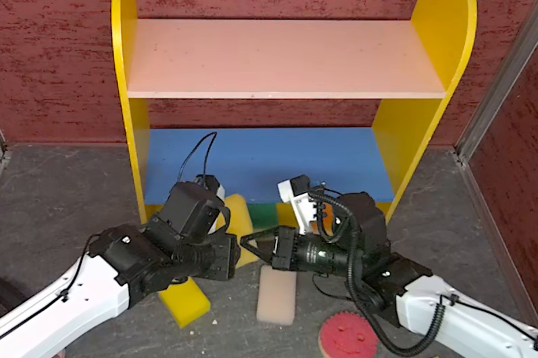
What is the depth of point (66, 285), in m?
0.497
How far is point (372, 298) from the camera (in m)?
0.624
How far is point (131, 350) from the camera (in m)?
0.900
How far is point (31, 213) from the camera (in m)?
1.106
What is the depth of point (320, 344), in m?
0.901
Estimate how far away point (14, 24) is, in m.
1.015
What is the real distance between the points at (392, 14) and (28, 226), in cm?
88.7
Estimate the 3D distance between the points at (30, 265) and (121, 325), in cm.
24.5
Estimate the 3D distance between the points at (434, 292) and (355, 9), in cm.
62.8
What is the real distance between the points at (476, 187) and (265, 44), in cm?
74.3
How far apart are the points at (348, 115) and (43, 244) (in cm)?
77.3
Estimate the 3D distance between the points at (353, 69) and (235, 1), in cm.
30.7
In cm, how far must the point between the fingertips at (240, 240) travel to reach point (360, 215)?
22.1
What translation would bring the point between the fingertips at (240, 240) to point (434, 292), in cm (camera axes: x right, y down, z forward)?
21.6, 4.1, -21.3
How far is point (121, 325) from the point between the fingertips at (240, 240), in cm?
31.3
